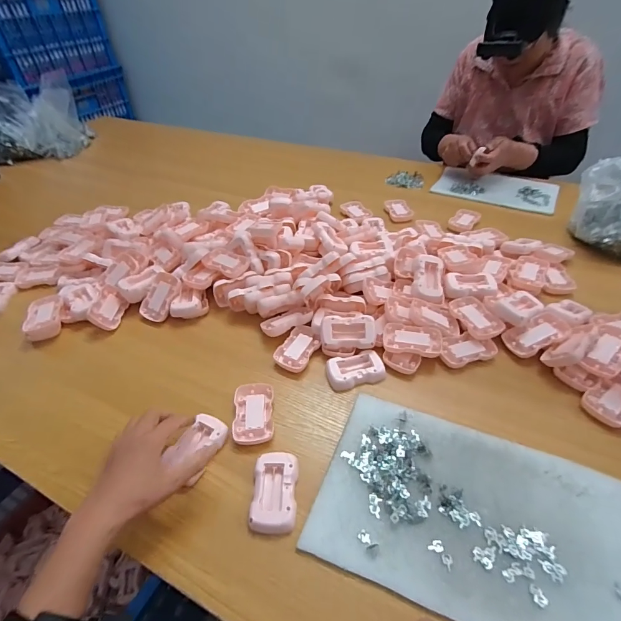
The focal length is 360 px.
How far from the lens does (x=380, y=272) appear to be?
0.650 metres

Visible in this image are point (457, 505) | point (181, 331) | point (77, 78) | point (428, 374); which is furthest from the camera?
point (77, 78)

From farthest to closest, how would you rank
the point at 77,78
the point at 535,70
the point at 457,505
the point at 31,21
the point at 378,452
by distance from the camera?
1. the point at 77,78
2. the point at 31,21
3. the point at 535,70
4. the point at 378,452
5. the point at 457,505

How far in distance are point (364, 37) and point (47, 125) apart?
48.82 inches

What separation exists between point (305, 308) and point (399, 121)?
4.270ft

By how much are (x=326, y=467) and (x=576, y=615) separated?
0.267 m

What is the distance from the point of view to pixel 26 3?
1444mm

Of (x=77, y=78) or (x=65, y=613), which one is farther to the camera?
(x=77, y=78)

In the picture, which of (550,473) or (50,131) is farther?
(50,131)

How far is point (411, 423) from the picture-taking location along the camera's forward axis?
477 mm

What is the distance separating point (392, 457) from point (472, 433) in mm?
115

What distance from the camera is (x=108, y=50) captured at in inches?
69.64

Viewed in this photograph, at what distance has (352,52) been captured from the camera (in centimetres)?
152.5

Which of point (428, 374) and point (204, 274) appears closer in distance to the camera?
point (428, 374)

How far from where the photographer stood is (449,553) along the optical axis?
37.2 centimetres

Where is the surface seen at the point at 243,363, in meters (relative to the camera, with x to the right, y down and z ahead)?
(-0.106, 0.084, 0.570)

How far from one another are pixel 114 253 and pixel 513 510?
768 mm

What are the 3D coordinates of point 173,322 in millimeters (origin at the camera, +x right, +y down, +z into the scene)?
(-247, 21, 647)

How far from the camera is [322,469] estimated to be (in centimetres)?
44.2

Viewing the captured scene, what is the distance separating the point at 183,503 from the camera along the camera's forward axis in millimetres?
423

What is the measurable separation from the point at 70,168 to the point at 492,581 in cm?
146.5

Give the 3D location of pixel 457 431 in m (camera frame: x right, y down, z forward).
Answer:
(0.193, 0.159, 0.471)

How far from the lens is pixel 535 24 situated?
835mm
